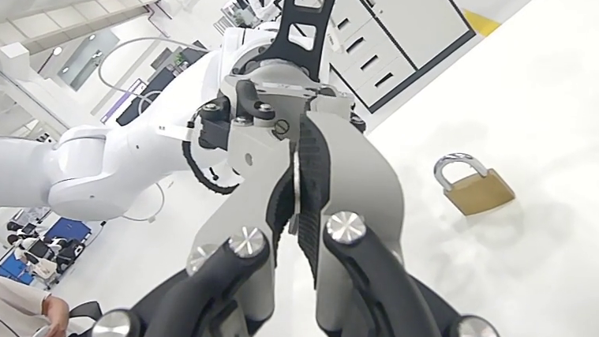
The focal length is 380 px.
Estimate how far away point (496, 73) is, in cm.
43.2
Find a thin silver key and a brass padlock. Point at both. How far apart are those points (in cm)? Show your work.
Thin silver key: pixel (296, 181), depth ~ 11.4 cm
Brass padlock: pixel (475, 188), depth ~ 30.6 cm
Difference across the image ~ 15.8 cm
Depth difference = 30.6 - 11.4 = 19.2 cm
Total distance = sqrt(difference across the image**2 + depth difference**2) = sqrt(15.8**2 + 19.2**2) = 24.9 cm
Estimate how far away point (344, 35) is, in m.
1.956
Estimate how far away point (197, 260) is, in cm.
8.6
